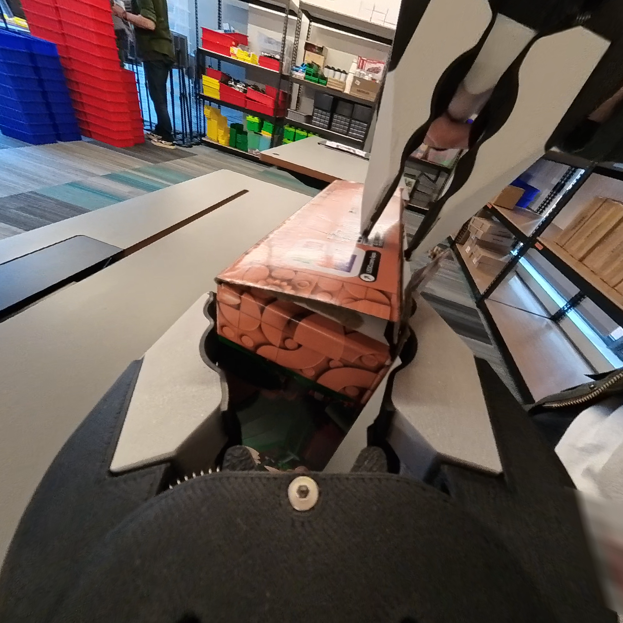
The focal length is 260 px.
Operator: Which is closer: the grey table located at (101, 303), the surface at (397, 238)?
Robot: The surface at (397, 238), it seems.
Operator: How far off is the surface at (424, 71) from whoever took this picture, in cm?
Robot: I'd estimate 10.6 cm.
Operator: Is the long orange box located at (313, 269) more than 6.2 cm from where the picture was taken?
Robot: yes
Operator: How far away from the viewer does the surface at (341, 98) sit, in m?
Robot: Roughly 3.601 m from the viewpoint.
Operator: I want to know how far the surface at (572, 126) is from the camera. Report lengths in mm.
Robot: Its depth is about 101 mm.
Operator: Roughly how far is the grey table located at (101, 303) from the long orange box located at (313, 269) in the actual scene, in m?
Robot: My estimate is 0.443 m.
